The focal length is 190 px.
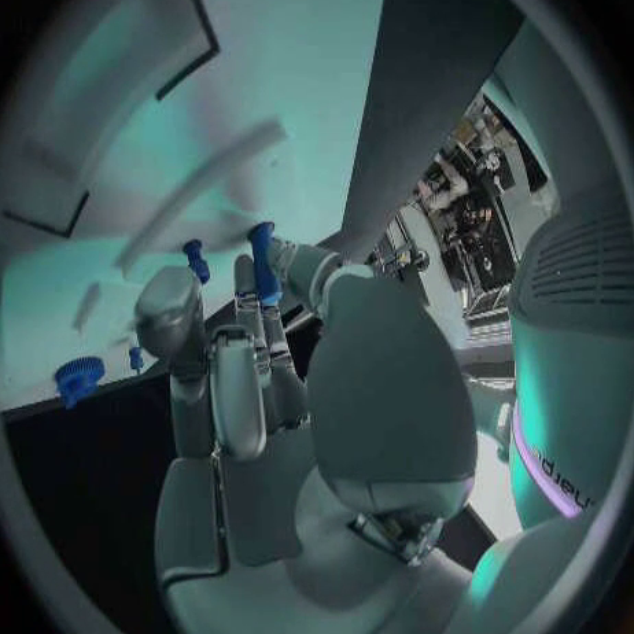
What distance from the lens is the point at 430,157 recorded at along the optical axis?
0.533ft

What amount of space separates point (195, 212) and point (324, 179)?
91 mm

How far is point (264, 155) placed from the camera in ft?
0.256

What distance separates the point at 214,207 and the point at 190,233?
0.020m

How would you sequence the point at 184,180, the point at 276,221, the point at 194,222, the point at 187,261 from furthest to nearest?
the point at 276,221
the point at 187,261
the point at 194,222
the point at 184,180

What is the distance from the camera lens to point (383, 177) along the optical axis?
6.58 inches

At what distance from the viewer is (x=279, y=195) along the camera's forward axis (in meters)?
0.112

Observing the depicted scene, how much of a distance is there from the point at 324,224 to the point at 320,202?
0.146 ft

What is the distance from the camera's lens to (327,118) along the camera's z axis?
77 mm

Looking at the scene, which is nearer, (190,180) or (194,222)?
(190,180)

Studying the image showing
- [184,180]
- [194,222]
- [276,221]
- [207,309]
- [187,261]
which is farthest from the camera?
[207,309]

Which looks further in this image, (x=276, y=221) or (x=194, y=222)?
(x=276, y=221)

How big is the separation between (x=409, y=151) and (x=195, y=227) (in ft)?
0.621

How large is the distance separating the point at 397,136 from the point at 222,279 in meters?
0.184

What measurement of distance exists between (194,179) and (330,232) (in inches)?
7.01

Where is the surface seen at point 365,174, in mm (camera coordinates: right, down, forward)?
(45, -104, 148)

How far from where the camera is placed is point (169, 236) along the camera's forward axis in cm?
7.7

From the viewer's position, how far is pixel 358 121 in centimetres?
8.8

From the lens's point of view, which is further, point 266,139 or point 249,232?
point 249,232

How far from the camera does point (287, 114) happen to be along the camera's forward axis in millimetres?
65

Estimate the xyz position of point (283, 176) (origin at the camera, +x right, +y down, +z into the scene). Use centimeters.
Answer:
(-2.0, -6.8, 9.9)

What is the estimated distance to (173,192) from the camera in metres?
0.061

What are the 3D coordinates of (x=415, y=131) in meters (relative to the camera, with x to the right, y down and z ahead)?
(0.084, -0.127, 0.114)
